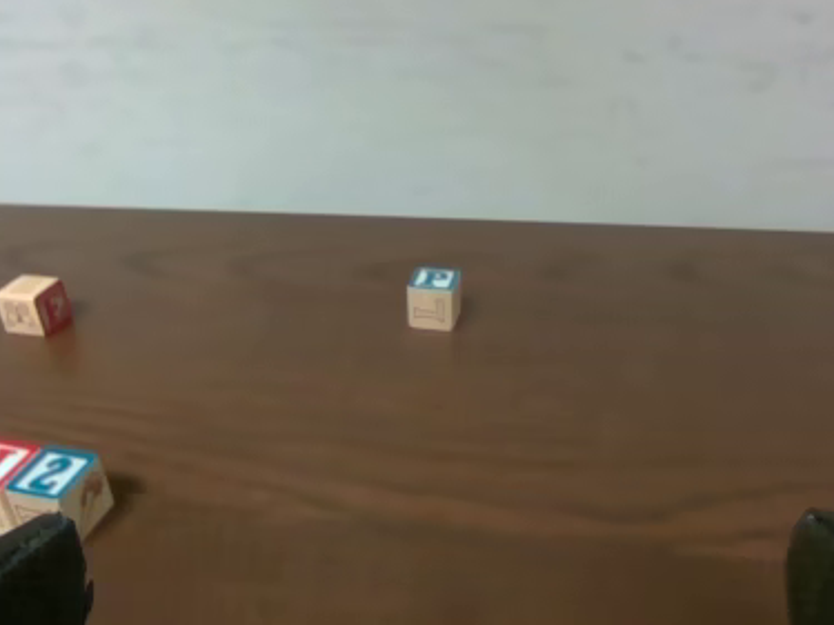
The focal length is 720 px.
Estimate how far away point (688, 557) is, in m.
0.31
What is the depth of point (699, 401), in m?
0.40
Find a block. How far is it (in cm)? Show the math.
Pixel: (434, 288)
Edge pixels: (431, 327), (436, 267)
Span in the image = √((436 - 431)² + (327 - 267)²) = 60 px
Real span ≈ 3.9 cm
Depth = focal length · real span / span in the image = 720 · 3.9 / 60 = 46.8 cm
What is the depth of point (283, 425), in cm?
39.1
